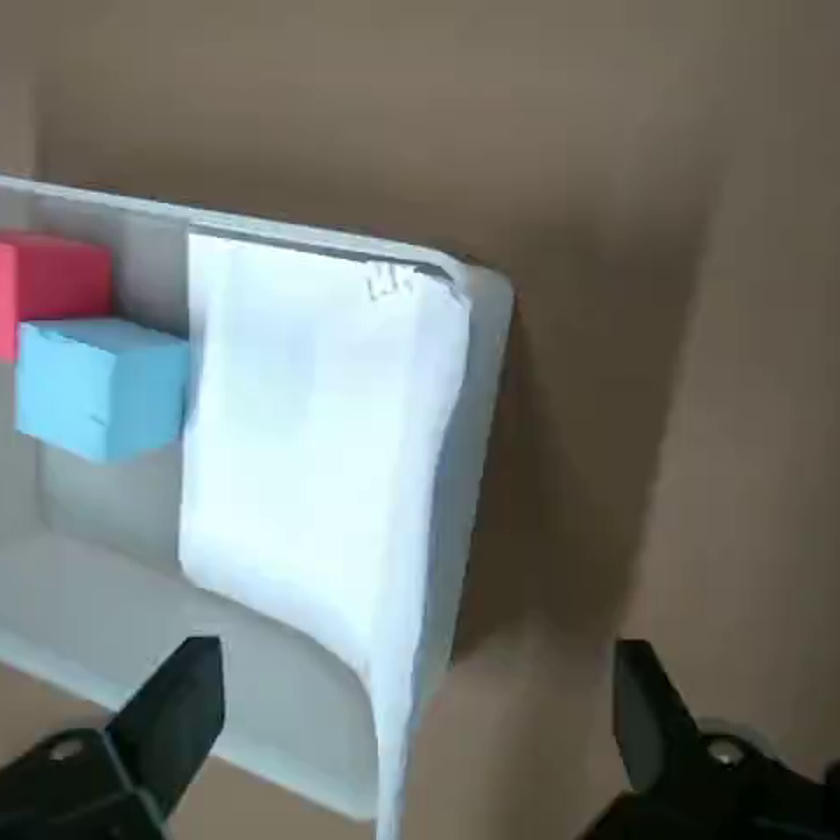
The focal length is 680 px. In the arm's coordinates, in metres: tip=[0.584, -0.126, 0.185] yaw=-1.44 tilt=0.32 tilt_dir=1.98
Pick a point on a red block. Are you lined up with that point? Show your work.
Red block: pixel (18, 289)
Spot straight below the gripper: (563, 457)
Gap right in the image: about -0.271 m
Gap up in the image: about 0.081 m
Image right, in the arm's axes = (cos(yaw), sin(yaw)) = (cos(-1.44), sin(-1.44)) = (0.130, -0.991)
Image up, in the arm's axes = (-sin(yaw), cos(yaw)) = (0.991, 0.130)
Move = gap right * image right + gap up * image up = -0.271 * (0.130, -0.991) + 0.081 * (0.991, 0.130) = (0.045, 0.279) m
New position = tip + move = (0.584, -0.126) + (0.045, 0.279) = (0.629, 0.153) m
Length of the move = sqrt(0.045^2 + 0.279^2) = 0.283 m
Lined up (within 0.02 m)? 0.283 >= 0.02, so no
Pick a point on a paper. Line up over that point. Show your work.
Paper: pixel (317, 440)
Spot straight below the gripper: (563, 457)
Gap right in the image: about -0.134 m
Gap up in the image: about 0.000 m
Image right, in the arm's axes = (cos(yaw), sin(yaw)) = (cos(-1.44), sin(-1.44)) = (0.130, -0.991)
Image up, in the arm's axes = (-sin(yaw), cos(yaw)) = (0.991, 0.130)
Move = gap right * image right + gap up * image up = -0.134 * (0.130, -0.991) + 0.000 * (0.991, 0.130) = (-0.017, 0.133) m
New position = tip + move = (0.584, -0.126) + (-0.017, 0.133) = (0.567, 0.007) m
Length of the move = sqrt((-0.017)^2 + 0.133^2) = 0.134 m
Lined up before moving (within 0.02 m)? 0.134 >= 0.02, so no
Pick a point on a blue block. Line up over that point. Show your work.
Blue block: pixel (102, 391)
Spot straight below the gripper: (563, 457)
Gap right in the image: about -0.222 m
Gap up in the image: about 0.031 m
Image right, in the arm's axes = (cos(yaw), sin(yaw)) = (cos(-1.44), sin(-1.44)) = (0.130, -0.991)
Image up, in the arm's axes = (-sin(yaw), cos(yaw)) = (0.991, 0.130)
Move = gap right * image right + gap up * image up = -0.222 * (0.130, -0.991) + 0.031 * (0.991, 0.130) = (0.002, 0.224) m
New position = tip + move = (0.584, -0.126) + (0.002, 0.224) = (0.586, 0.098) m
Length of the move = sqrt(0.002^2 + 0.224^2) = 0.224 m
Lined up before moving (within 0.02 m)? 0.224 >= 0.02, so no
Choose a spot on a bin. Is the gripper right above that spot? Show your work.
Bin: pixel (107, 587)
Spot straight below the gripper: (563, 457)
Gap right in the image: about -0.271 m
Gap up in the image: about -0.096 m
Image right, in the arm's axes = (cos(yaw), sin(yaw)) = (cos(-1.44), sin(-1.44)) = (0.130, -0.991)
Image up, in the arm's axes = (-sin(yaw), cos(yaw)) = (0.991, 0.130)
Move = gap right * image right + gap up * image up = -0.271 * (0.130, -0.991) + (-0.096) * (0.991, 0.130) = (-0.130, 0.256) m
New position = tip + move = (0.584, -0.126) + (-0.130, 0.256) = (0.454, 0.130) m
Length of the move = sqrt((-0.130)^2 + 0.256^2) = 0.287 m
Lined up (within 0.02 m)? 0.287 >= 0.02, so no
